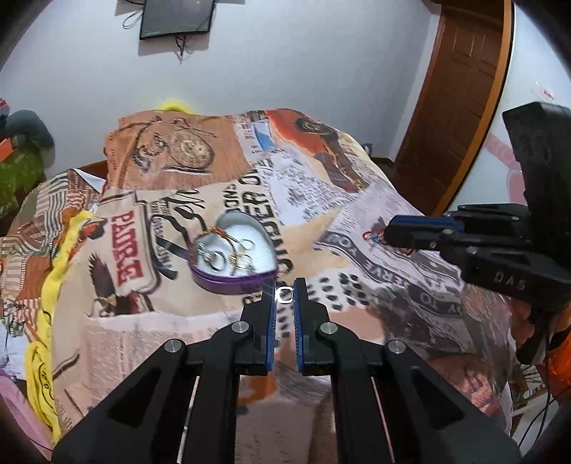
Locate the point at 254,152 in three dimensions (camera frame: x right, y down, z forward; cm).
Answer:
(-9.0, -22.6, 60.6)

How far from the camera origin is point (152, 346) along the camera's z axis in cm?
15.3

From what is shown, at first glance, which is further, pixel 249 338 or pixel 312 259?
pixel 312 259

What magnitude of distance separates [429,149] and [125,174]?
2.166 meters

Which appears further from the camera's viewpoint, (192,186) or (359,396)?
(192,186)

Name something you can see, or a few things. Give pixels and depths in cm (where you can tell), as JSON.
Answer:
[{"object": "bedspread", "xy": [357, 213], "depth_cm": 31.4}, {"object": "small silver ring", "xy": [284, 295]}]

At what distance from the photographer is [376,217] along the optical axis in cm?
33.4

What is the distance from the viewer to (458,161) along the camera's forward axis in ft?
4.403

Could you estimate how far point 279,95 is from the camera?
1274 millimetres

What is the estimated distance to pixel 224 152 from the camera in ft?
1.838

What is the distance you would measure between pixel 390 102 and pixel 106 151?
2.112 meters

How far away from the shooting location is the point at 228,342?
0.228 feet

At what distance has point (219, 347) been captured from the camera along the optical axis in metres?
0.066

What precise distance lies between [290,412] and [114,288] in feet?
0.720

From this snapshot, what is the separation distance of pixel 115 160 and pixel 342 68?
5.157ft

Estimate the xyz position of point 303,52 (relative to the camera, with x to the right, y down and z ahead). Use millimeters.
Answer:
(116, -1161, 1083)

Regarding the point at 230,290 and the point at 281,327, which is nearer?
the point at 281,327

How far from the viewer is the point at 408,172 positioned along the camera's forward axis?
1900 mm
